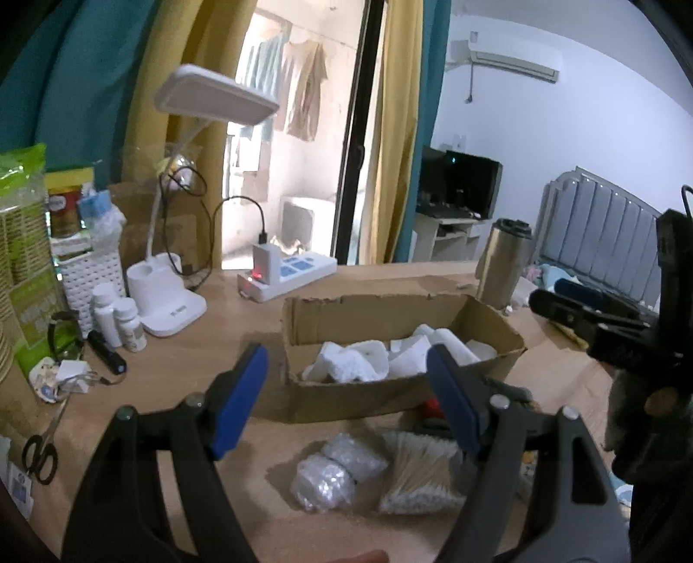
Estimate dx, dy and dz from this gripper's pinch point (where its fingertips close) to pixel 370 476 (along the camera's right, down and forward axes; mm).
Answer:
(19, 111, 27)

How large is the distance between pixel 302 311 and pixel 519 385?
301 millimetres

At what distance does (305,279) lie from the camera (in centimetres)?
46.2

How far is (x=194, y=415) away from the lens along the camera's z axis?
0.064 m

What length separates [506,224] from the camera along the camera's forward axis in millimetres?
419

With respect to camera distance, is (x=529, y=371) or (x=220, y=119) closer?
(x=220, y=119)

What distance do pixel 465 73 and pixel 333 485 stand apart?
8.696 feet

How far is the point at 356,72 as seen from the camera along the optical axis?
1034 millimetres

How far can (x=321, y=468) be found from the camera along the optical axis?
151 millimetres

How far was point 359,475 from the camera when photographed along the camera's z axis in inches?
6.10

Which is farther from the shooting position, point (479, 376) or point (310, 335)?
point (310, 335)

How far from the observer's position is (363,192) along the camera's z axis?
1328mm

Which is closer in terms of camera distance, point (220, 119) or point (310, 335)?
point (220, 119)

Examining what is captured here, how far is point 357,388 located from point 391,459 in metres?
0.080

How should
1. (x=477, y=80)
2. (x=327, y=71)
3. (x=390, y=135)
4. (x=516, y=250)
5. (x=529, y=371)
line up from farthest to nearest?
(x=477, y=80) → (x=327, y=71) → (x=390, y=135) → (x=516, y=250) → (x=529, y=371)

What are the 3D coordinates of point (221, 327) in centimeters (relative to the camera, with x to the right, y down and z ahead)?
(-16.8, 6.4, 33.0)

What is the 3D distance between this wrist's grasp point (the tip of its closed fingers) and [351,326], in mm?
191

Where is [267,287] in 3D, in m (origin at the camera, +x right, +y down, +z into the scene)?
(-0.119, 0.011, 0.396)

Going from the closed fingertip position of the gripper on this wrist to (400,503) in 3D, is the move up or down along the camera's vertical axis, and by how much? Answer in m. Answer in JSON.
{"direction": "down", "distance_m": 0.125}

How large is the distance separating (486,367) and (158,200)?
0.427 m

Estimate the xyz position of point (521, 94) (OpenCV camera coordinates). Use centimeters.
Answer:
(146.5, -154.3, 142.1)

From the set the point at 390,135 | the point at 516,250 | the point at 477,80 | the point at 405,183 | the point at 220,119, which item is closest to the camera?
the point at 220,119

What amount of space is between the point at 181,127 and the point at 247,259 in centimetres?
207.0

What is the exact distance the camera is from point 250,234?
2480 mm

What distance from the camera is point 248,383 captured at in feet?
0.302

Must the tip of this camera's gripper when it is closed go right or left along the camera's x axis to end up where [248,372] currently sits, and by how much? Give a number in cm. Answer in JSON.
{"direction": "left", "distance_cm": 3.7}

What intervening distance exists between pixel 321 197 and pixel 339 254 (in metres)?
1.004
